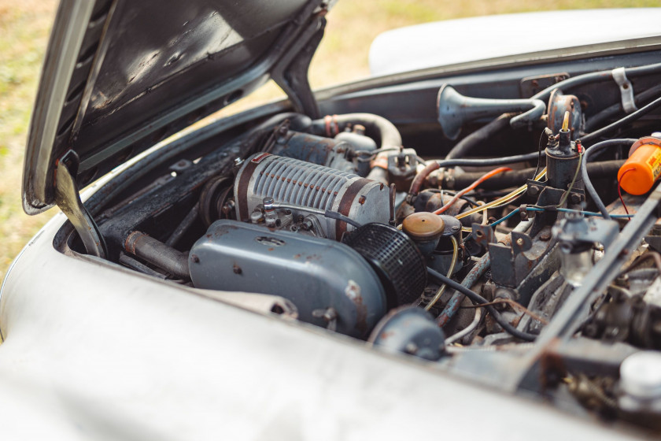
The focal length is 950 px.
Between the gray engine cover at pixel (x=291, y=273) and the cable at pixel (x=465, y=162), the more distant from the lens is the cable.
